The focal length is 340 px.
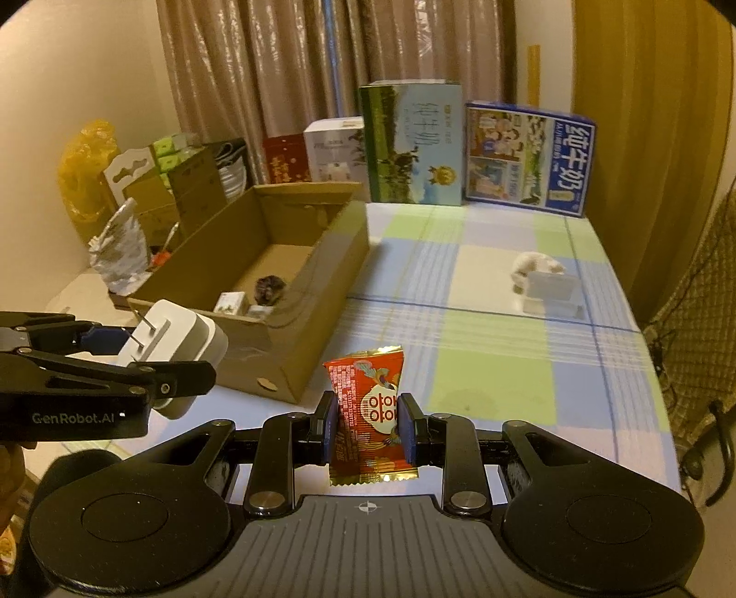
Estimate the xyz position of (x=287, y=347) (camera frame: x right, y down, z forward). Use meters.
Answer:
(-0.080, 0.029, 0.337)

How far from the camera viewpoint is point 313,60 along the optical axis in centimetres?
126.4

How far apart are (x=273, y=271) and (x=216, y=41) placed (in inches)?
64.04

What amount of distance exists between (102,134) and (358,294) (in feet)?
5.207

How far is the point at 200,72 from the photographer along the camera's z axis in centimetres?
138.3

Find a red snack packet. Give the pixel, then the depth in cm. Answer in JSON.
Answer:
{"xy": [368, 405], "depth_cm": 13.4}

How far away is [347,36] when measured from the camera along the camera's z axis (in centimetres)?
114.1

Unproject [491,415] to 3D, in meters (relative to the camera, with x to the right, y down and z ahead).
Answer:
(0.134, 0.104, 0.342)

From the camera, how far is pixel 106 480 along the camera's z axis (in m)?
0.050

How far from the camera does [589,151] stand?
1.750 feet

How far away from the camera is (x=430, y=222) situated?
2.159 ft

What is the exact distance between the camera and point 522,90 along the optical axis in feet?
3.481

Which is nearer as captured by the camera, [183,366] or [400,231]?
[183,366]

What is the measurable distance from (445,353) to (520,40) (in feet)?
4.331

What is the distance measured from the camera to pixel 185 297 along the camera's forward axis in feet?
1.456

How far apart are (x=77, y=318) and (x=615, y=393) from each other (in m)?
1.613

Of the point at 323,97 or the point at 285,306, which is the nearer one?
the point at 285,306

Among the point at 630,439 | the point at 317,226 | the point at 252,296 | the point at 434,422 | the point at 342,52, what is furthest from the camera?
the point at 342,52

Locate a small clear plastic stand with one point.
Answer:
(550, 295)
